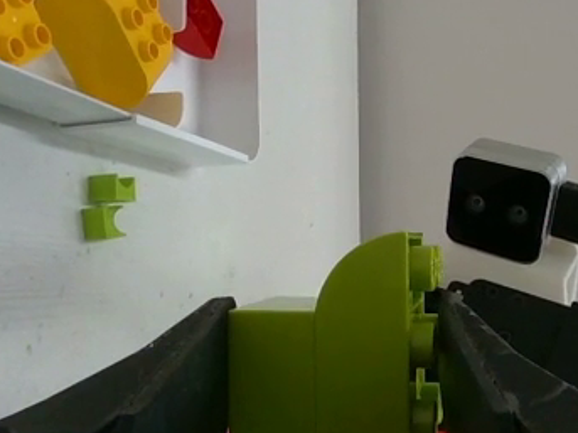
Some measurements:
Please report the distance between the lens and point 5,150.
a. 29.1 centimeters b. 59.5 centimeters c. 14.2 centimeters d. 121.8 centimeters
a
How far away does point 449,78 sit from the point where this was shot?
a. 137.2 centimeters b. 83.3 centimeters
b
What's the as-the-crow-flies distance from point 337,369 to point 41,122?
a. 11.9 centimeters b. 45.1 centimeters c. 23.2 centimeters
c
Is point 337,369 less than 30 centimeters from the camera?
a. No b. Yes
b
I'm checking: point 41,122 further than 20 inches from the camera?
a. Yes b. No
b
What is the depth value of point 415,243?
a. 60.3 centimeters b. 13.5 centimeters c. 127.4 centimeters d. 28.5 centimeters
b
